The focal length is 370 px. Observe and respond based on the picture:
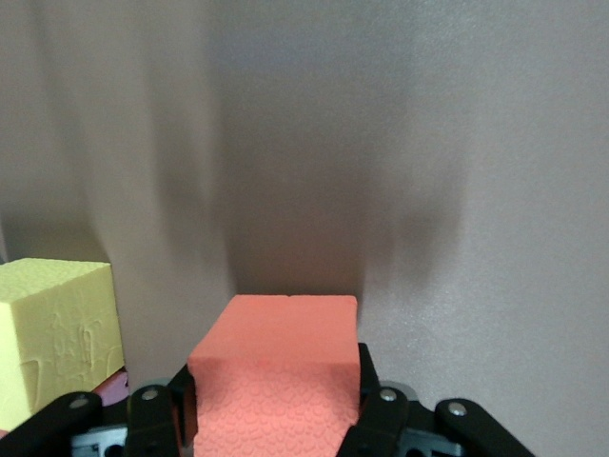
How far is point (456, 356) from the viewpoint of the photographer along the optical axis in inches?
6.99

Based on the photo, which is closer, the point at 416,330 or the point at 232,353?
the point at 232,353

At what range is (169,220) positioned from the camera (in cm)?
19.2

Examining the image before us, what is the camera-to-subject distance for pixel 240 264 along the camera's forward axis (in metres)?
0.19

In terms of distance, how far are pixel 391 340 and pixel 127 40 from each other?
0.19m

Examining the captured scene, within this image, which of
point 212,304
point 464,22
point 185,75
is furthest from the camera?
point 212,304

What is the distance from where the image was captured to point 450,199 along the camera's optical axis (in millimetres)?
163

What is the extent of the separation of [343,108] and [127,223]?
5.07 inches

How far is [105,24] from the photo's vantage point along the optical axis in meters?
0.17

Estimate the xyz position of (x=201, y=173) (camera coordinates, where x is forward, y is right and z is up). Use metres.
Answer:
(0.183, -0.053, 0.029)

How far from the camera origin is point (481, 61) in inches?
5.85

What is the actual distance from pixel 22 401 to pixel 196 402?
3.71 inches

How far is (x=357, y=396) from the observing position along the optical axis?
4.71 inches

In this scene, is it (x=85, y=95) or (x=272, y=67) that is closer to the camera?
(x=272, y=67)

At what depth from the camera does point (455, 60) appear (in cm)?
15.0

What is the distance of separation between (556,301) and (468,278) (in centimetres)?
3.9

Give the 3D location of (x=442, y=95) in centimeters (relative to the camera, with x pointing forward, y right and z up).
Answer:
(15.4, 5.6, 5.7)
